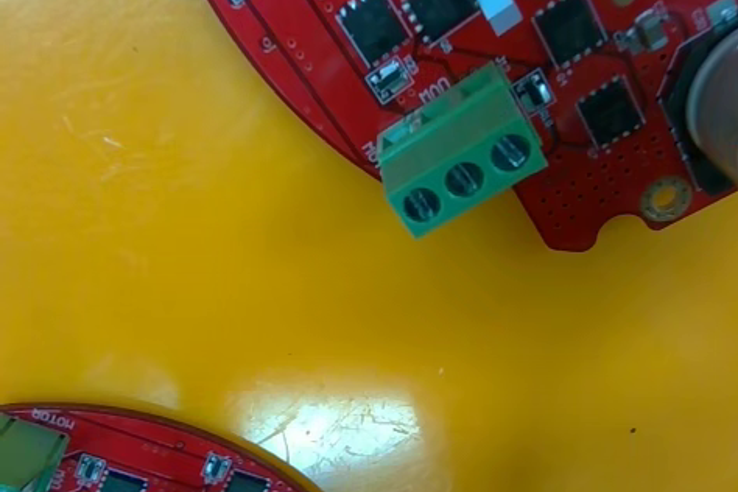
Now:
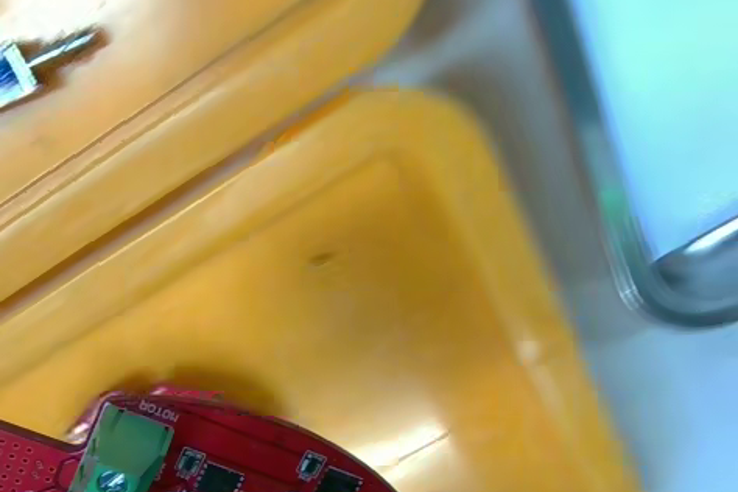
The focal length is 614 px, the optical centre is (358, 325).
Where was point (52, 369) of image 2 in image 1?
out of view
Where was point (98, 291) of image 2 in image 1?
out of view
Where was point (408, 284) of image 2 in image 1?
out of view
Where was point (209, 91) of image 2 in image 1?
out of view
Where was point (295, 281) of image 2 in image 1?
out of view
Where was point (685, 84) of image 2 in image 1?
out of view
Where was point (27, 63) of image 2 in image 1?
out of view
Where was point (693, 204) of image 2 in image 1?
out of view
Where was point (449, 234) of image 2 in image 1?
out of view
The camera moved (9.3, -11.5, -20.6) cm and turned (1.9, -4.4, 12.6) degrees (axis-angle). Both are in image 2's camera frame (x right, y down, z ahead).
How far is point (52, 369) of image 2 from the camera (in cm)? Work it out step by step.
Same point in image 1: out of view, so can't triangulate
Depth by eye ≈ 23.9 cm
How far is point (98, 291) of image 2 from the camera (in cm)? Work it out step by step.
Same point in image 1: out of view, so can't triangulate
Depth by eye ≈ 16.2 cm
